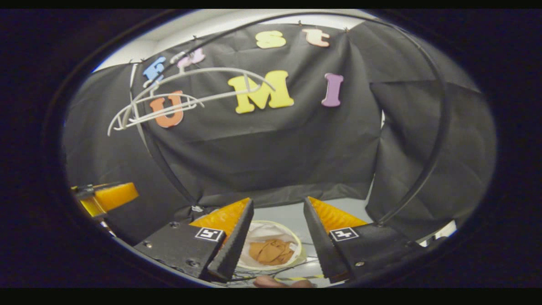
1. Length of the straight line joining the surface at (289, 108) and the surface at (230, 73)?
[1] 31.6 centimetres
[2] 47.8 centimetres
2
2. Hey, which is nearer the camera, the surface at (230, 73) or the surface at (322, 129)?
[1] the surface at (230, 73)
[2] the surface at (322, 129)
1
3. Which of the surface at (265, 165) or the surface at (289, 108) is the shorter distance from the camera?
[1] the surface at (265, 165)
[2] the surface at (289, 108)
2
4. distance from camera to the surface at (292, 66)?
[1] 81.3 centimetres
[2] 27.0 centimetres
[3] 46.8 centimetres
1
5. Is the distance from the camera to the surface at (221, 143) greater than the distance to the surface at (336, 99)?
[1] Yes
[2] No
1
